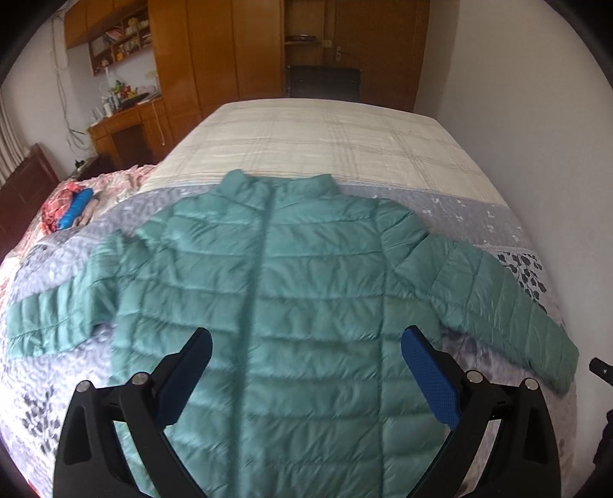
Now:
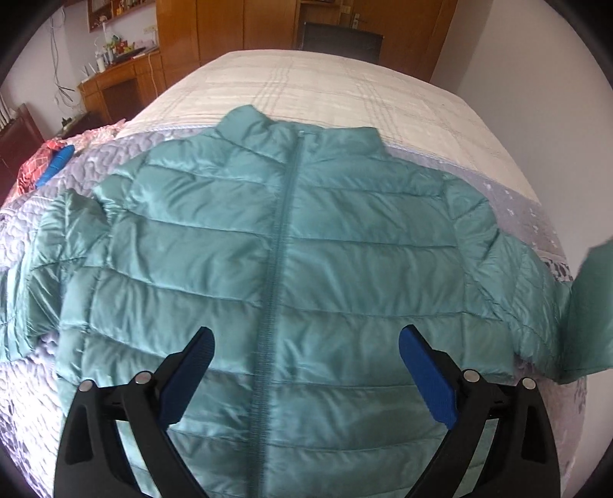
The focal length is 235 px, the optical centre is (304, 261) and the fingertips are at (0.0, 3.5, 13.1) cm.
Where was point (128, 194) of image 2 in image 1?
[163, 235]
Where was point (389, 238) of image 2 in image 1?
[326, 251]
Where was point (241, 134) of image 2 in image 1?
[234, 192]
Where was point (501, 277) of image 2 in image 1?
[421, 268]
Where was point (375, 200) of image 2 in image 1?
[319, 228]
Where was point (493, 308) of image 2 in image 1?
[413, 291]
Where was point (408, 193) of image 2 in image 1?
[344, 220]
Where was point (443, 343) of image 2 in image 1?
[364, 315]
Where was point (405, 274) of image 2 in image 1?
[336, 271]
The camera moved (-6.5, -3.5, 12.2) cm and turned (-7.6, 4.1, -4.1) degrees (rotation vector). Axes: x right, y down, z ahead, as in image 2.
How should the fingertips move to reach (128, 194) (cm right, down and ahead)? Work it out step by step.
Match in image 1: (163, 235)
Lens distortion: too large to triangulate
Estimated depth ≈ 19.2 cm
Right of the camera ≈ -18.9 cm
Down from the camera ≈ -7.1 cm
From the fingertips = (right, down, depth) - fingertips = (-18.9, -7.1, 19.2) - (0.0, 3.5, 13.1) = (-18.9, -10.6, 6.1) cm
Between the fingers? no
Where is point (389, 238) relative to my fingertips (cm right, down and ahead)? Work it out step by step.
Match in image 1: (326, 251)
Lens distortion: small
Without the rotation = (326, 251) rotated by (7.6, -4.1, 4.1) degrees = (311, 221)
Parallax in x = 311 - 389 = -78 px
Pixels from centre = 311 - 304 = 7 px
Depth = (focal length × move right - pixels from centre × move ahead) / parallax = (235 × (-6.5) - 7 × 12.2) / (-78) = (-1527.5 - 85.4) / (-78) = -1612.9 / (-78) = 20.7 cm
Right of the camera ≈ 7.8 cm
Down from the camera ≈ -2.1 cm
From the fingertips = (right, down, depth) - fingertips = (7.8, -2.1, 20.7) - (0.0, 3.5, 13.1) = (7.8, -5.6, 7.6) cm
Between the fingers? no
